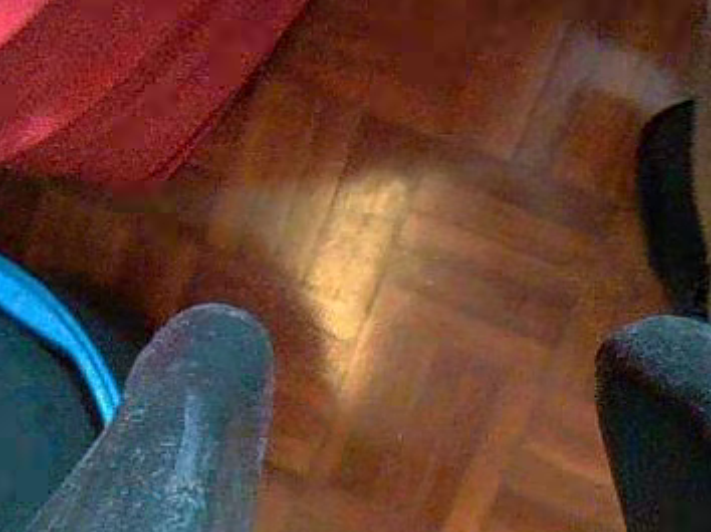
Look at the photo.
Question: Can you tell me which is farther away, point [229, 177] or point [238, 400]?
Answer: Point [229, 177]

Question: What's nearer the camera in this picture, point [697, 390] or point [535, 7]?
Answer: Point [697, 390]

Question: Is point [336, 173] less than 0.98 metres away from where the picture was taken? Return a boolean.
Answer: True

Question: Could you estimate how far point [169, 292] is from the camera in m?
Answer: 0.579 metres

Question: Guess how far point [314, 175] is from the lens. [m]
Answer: 0.554 metres

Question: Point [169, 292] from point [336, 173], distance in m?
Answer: 0.146 metres

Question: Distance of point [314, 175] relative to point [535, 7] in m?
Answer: 0.178 metres

